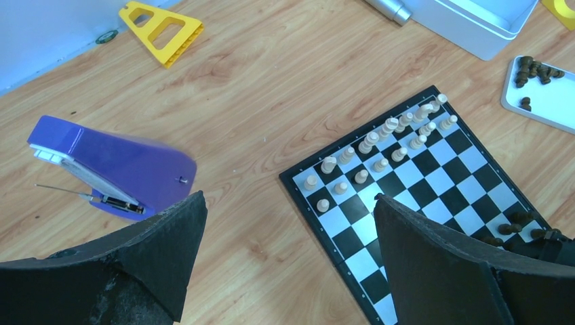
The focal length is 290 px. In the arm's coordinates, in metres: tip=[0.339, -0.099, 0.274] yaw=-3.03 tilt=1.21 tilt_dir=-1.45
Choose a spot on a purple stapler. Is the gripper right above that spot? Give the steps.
Purple stapler: pixel (138, 174)
Where the gripper would land: (291, 238)
Offset right in the picture: about -0.157 m
Offset up in the picture: about 0.053 m
Picture right, in the arm's axes = (cos(yaw), sin(yaw)) = (cos(-3.03), sin(-3.03)) = (-0.994, -0.111)
Picture up, in the arm's axes = (-sin(yaw), cos(yaw)) = (0.111, -0.994)
Move = offset right * picture right + offset up * picture up = -0.157 * (-0.994, -0.111) + 0.053 * (0.111, -0.994) = (0.162, -0.035) m
New position = tip + move = (0.339, -0.099) + (0.162, -0.035) = (0.501, -0.134) m
Distance to move = sqrt(0.162^2 + (-0.035)^2) = 0.166 m
Lined up (within 0.02 m)? 0.166 >= 0.02, so no
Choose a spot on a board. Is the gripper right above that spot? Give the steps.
Board: pixel (448, 181)
Where the gripper would land: (291, 238)
Offset right in the picture: about 0.220 m
Offset up in the picture: about 0.079 m
Picture right, in the arm's axes = (cos(yaw), sin(yaw)) = (cos(-3.03), sin(-3.03)) = (-0.994, -0.111)
Picture up, in the arm's axes = (-sin(yaw), cos(yaw)) = (0.111, -0.994)
Move = offset right * picture right + offset up * picture up = 0.220 * (-0.994, -0.111) + 0.079 * (0.111, -0.994) = (-0.210, -0.103) m
New position = tip + move = (0.339, -0.099) + (-0.210, -0.103) = (0.129, -0.202) m
Distance to move = sqrt((-0.210)^2 + (-0.103)^2) = 0.234 m
Lined up (within 0.02 m)? 0.234 >= 0.02, so no
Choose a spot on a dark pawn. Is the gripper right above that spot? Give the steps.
Dark pawn: pixel (506, 229)
Where the gripper would land: (291, 238)
Offset right in the picture: about 0.286 m
Offset up in the picture: about 0.012 m
Picture right, in the arm's axes = (cos(yaw), sin(yaw)) = (cos(-3.03), sin(-3.03)) = (-0.994, -0.111)
Picture up, in the arm's axes = (-sin(yaw), cos(yaw)) = (0.111, -0.994)
Move = offset right * picture right + offset up * picture up = 0.286 * (-0.994, -0.111) + 0.012 * (0.111, -0.994) = (-0.283, -0.044) m
New position = tip + move = (0.339, -0.099) + (-0.283, -0.044) = (0.056, -0.143) m
Distance to move = sqrt((-0.283)^2 + (-0.044)^2) = 0.286 m
Lined up (within 0.02 m)? 0.286 >= 0.02, so no
